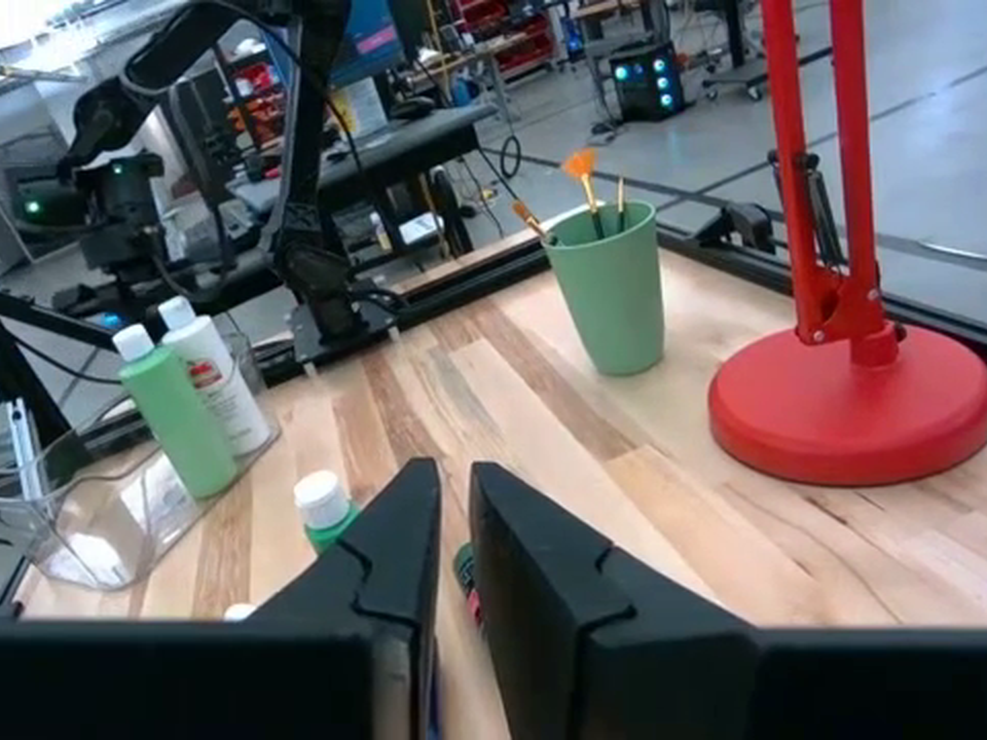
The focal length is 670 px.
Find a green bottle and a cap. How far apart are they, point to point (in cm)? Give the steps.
Green bottle: pixel (179, 420), depth: about 58.7 cm
Cap: pixel (317, 492), depth: about 37.8 cm
Difference across the image: about 14.8 cm
Depth difference = 58.7 - 37.8 = 20.9 cm
Distance = sqrt(difference across the image^2 + depth difference^2) = sqrt(14.8^2 + 20.9^2) = 25.6 cm
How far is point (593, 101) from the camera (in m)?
5.21
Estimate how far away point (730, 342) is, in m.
0.54
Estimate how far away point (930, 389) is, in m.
0.37
